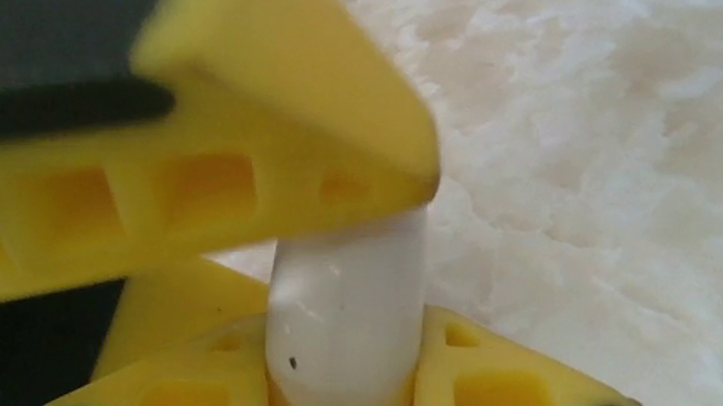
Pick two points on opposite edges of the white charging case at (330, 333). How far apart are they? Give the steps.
Real span ≈ 1.9 cm
Opposite edges: (265, 331), (421, 338)
Span in the image = √((421 - 265)² + (338 - 331)²) = 156 px
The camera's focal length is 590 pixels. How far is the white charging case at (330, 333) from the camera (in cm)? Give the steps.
Distance from the camera = focal length × real span / span in the image = 590 × 1.9 / 156 = 7.2 cm
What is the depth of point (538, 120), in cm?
27.7
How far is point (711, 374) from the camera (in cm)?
17.4
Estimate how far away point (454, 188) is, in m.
0.27
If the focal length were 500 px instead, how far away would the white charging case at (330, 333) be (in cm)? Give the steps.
Distance from the camera = focal length × real span / span in the image = 500 × 1.9 / 156 = 6.1 cm
